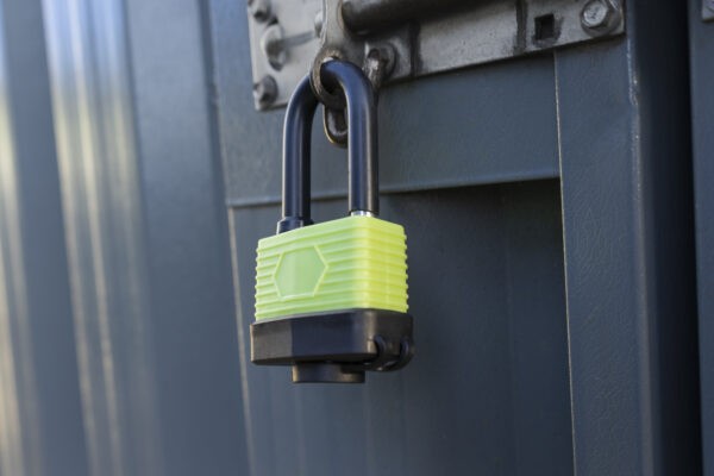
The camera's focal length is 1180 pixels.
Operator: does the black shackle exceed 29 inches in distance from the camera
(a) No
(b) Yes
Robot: (a)
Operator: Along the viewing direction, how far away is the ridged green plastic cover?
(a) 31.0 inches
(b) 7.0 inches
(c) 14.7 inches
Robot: (c)
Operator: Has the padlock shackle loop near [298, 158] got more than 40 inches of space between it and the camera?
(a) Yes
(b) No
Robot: (b)
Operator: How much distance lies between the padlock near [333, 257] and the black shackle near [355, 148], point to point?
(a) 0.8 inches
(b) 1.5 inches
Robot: (b)
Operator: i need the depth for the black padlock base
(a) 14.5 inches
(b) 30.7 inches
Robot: (a)
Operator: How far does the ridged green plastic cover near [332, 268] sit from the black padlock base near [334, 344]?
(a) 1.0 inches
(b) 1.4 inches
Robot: (a)
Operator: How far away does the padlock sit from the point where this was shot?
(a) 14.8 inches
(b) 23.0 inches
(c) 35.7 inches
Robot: (a)
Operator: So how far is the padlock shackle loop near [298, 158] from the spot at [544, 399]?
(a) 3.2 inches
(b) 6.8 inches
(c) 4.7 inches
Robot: (c)
